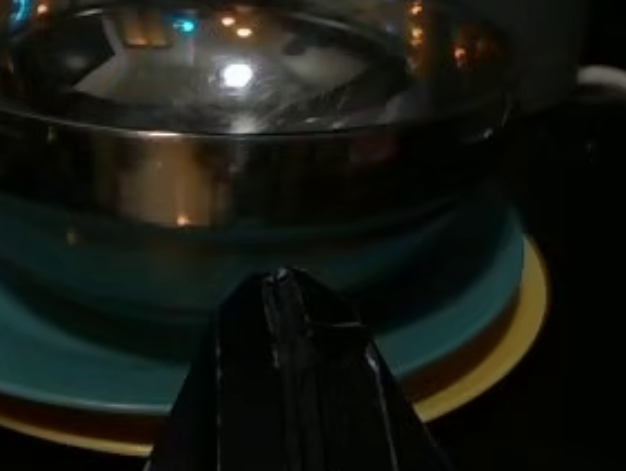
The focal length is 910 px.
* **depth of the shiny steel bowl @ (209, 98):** 298 millimeters.
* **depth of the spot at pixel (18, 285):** 256 millimeters.
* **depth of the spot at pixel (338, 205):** 207 millimeters.
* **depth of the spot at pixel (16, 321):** 242 millimeters.
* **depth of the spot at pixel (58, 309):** 247 millimeters.
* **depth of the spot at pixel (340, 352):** 90 millimeters.
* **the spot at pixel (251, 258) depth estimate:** 211 millimeters.
